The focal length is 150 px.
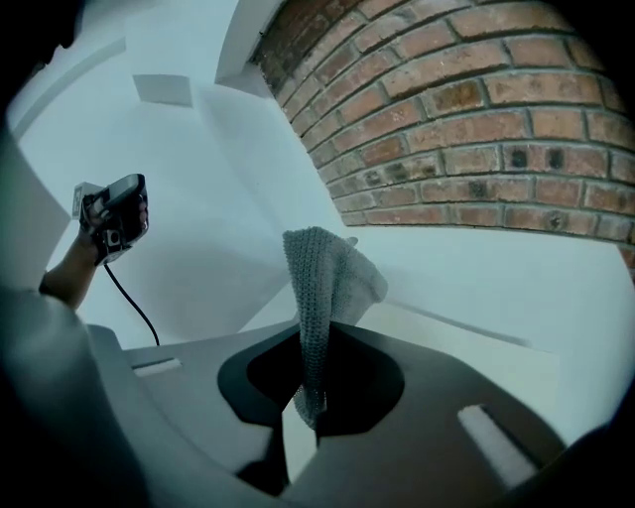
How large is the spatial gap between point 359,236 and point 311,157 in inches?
12.31

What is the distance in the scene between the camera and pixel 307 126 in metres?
0.378

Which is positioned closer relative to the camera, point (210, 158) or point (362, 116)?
point (362, 116)

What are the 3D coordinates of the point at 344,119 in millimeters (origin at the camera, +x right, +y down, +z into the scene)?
(67, -322, 297)

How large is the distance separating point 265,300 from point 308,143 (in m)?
0.541

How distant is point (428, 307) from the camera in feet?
0.659

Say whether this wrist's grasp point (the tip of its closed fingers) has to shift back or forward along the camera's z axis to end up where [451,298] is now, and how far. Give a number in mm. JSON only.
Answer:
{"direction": "forward", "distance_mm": 81}

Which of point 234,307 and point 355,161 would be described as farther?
point 234,307

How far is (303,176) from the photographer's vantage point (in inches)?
18.56

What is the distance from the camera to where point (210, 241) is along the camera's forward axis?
41.9 centimetres

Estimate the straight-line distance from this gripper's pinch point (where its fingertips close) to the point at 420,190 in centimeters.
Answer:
36.6

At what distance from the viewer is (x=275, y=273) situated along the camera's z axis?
49.1 centimetres

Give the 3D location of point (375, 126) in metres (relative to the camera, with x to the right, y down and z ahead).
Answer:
(0.129, -0.276, 0.266)

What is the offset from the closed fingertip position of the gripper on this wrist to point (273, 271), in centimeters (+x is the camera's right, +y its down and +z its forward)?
(-14.3, 1.9, 38.1)

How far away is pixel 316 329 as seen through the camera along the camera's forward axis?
72mm

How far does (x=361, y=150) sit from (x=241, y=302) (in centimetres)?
58.2

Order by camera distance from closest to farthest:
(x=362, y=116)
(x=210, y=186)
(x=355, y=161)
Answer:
(x=362, y=116) < (x=355, y=161) < (x=210, y=186)

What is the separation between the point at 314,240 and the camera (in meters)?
0.077

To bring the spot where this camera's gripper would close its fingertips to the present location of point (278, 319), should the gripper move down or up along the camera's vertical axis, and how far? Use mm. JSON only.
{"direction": "down", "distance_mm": 124}

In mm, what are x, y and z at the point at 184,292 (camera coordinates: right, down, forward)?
(-457, 145, 399)

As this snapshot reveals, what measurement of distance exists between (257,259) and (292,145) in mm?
394

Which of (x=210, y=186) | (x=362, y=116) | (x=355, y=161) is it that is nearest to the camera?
(x=362, y=116)

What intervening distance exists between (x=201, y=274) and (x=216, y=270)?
0.055 meters

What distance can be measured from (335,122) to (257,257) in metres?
0.455

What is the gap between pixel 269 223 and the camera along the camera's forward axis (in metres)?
0.462

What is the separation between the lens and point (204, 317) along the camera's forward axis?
435mm

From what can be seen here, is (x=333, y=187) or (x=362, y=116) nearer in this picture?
(x=362, y=116)
